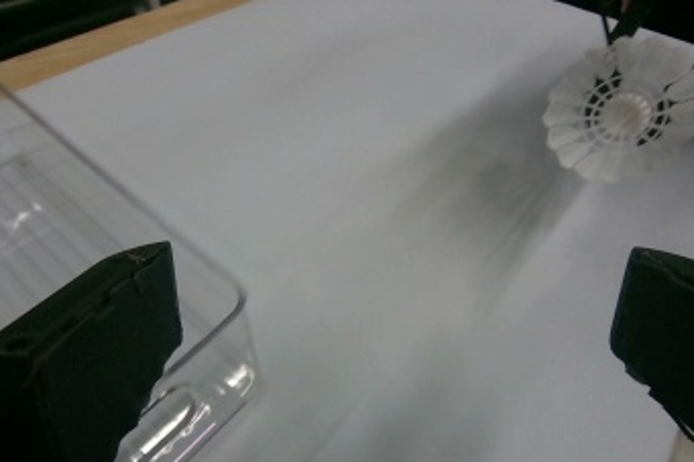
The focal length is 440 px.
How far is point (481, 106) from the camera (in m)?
0.382
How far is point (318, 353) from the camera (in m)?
0.228
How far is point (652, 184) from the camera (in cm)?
33.3
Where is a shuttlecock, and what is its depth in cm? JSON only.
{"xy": [627, 102], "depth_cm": 21.4}
